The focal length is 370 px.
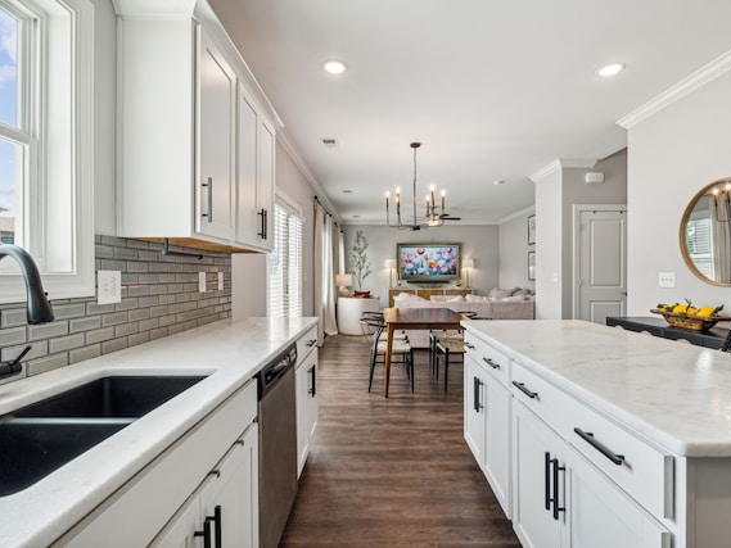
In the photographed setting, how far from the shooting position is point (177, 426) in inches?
29.6

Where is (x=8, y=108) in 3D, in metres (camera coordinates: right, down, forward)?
(-1.08, -0.50, 1.14)

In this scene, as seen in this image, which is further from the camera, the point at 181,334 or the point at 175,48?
the point at 181,334

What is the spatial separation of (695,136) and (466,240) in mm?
7286

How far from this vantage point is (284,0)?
1.96 m

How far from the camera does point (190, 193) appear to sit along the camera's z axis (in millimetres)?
1448

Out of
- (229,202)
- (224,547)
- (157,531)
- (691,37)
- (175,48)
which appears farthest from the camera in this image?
(691,37)

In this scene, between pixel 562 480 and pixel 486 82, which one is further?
pixel 486 82

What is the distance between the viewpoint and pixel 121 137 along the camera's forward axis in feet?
4.75

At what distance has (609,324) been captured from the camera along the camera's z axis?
3233mm

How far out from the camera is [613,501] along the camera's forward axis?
88cm

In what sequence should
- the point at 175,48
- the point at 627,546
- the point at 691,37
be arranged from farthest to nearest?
the point at 691,37 → the point at 175,48 → the point at 627,546

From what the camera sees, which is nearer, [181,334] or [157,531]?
[157,531]

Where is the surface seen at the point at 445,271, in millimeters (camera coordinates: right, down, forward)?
(2136, -69, 9997)

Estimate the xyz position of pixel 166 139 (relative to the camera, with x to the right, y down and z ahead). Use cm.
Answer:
(-77, -52, 145)

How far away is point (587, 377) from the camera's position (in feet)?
3.52

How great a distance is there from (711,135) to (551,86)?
1.21m

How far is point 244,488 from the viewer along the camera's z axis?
116cm

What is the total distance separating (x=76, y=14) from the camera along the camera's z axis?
125cm

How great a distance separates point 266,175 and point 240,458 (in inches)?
66.8

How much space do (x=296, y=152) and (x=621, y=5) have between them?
125 inches

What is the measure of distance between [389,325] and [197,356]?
2.32 m

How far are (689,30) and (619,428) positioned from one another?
8.83ft
